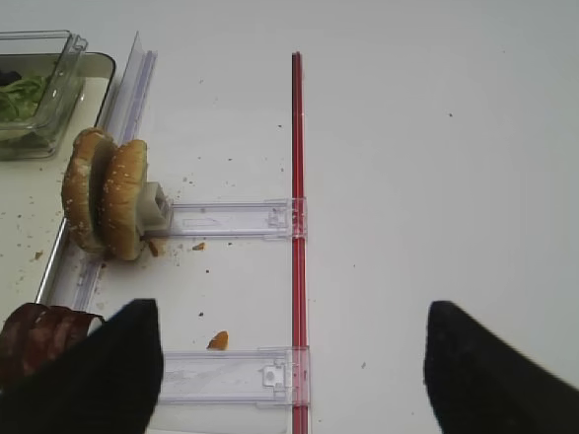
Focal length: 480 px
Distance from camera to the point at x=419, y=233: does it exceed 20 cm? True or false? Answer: true
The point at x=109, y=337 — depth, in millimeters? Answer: 97
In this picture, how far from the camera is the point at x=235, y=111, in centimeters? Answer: 49.1
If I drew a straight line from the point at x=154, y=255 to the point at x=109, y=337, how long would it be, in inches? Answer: 12.1
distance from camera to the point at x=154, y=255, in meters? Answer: 0.394
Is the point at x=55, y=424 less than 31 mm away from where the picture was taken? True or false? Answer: false
